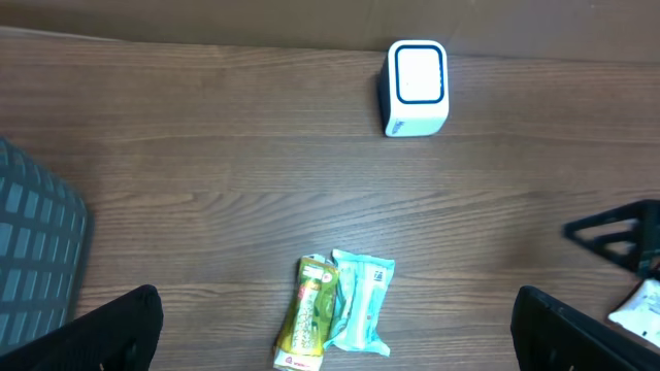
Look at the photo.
range to point (194,200) (meters): 0.47
point (440,312) distance from viewpoint (meters): 0.46
point (230,317) depth estimate (meters): 0.43
camera range to point (521,242) (meters): 0.51
point (271,288) z distance from camera (meters): 0.44
